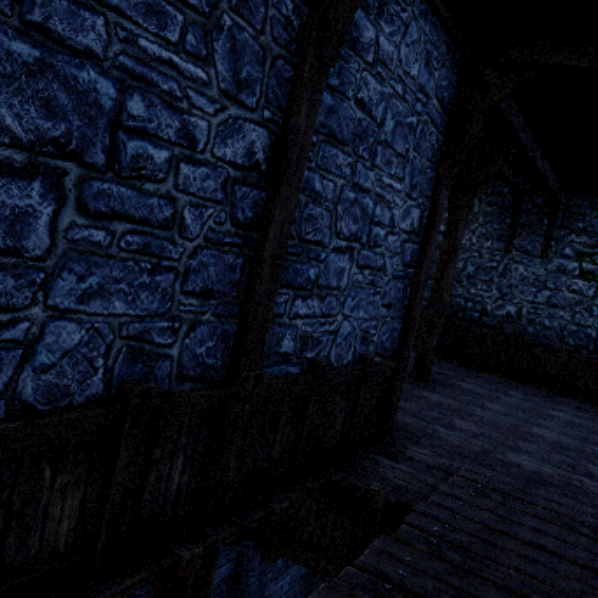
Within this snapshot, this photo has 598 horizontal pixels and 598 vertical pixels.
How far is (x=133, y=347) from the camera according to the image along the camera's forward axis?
11.3ft

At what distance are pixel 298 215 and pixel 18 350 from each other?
87.7 inches

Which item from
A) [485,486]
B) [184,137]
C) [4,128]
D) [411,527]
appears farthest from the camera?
[485,486]

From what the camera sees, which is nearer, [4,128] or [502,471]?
[4,128]

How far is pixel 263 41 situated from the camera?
366cm

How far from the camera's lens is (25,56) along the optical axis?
2558mm

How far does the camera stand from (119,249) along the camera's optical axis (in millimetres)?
3194

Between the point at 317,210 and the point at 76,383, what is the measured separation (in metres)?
2.30

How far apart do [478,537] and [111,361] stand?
3058 millimetres

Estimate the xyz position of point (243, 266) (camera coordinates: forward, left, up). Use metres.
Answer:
(4.07, 0.36, 0.23)

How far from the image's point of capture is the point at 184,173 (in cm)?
342

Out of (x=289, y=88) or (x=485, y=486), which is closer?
(x=289, y=88)

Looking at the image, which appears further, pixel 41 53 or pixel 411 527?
pixel 411 527

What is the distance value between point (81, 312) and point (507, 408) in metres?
8.85

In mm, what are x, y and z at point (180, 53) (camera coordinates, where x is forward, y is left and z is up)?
(3182, 631, 1360)

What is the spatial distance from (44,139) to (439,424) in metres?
6.81

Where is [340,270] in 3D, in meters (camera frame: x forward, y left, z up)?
(5.21, -0.41, 0.27)

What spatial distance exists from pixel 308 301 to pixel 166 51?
2374mm

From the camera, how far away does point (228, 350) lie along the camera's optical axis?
4.16 metres

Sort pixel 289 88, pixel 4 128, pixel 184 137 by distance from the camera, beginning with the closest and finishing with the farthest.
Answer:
pixel 4 128
pixel 184 137
pixel 289 88

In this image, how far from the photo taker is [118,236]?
316 centimetres

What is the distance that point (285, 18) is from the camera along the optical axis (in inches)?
149

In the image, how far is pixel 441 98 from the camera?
6201 millimetres
